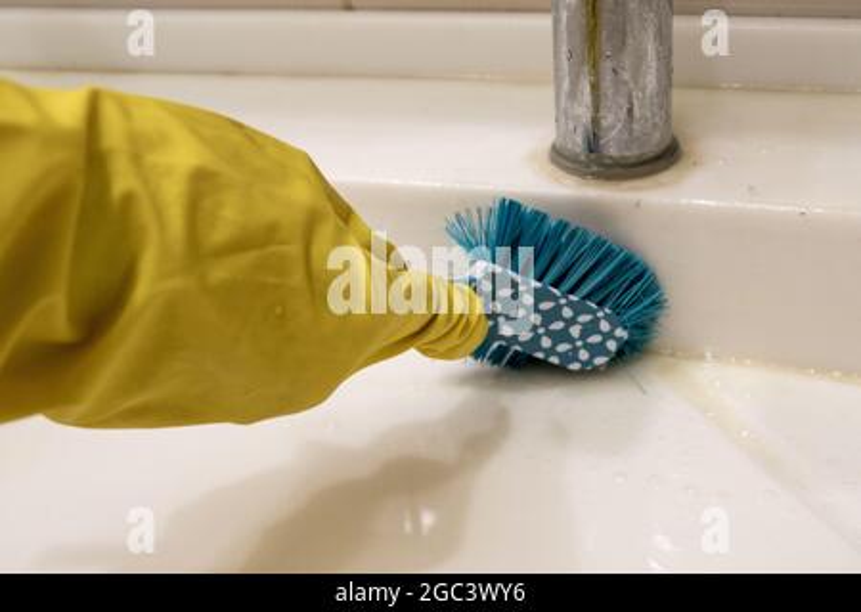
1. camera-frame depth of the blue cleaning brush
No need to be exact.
Around 58 cm.
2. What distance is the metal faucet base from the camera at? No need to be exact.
Somewhere near 60 cm.
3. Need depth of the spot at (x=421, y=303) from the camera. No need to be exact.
It's about 51 cm away.
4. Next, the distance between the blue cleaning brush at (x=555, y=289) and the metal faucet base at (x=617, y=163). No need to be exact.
Somewhere around 6 cm.
